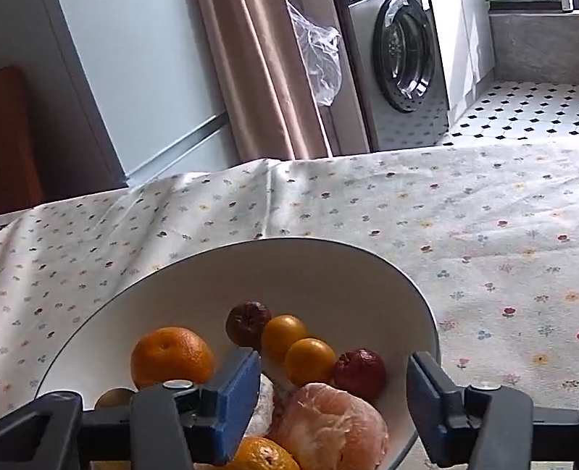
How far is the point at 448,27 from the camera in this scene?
2.106 m

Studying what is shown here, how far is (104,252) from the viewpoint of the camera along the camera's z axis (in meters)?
0.470

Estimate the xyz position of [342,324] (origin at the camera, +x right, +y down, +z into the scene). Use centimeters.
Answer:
(2.8, 4.7, 28.2)

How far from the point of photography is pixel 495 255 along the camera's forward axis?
12.64 inches

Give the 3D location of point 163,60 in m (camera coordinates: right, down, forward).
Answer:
(-0.280, -0.380, 1.120)

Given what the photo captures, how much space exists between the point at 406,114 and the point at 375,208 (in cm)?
159.0

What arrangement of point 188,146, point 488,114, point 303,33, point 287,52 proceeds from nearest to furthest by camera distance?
point 188,146 < point 287,52 < point 303,33 < point 488,114

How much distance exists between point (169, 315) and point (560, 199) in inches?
10.89

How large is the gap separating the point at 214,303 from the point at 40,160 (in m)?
1.068

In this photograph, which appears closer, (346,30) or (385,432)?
(385,432)

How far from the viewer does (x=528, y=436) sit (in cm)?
7.5

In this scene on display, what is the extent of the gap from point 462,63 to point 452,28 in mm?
185

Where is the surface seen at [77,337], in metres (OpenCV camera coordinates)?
(-0.126, 0.060, 0.299)

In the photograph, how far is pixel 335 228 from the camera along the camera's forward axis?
1.317ft

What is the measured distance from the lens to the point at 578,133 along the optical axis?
6.343 ft

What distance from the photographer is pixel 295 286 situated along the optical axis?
1.019ft

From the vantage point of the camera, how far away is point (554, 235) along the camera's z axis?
317 millimetres

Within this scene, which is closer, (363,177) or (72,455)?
(72,455)

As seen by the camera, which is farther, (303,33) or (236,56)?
(303,33)

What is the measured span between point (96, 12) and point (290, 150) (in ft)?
1.938

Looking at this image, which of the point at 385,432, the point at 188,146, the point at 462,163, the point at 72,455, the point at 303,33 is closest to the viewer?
the point at 72,455

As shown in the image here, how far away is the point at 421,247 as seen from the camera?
1.145ft

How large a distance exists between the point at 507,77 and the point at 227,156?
6.368 ft
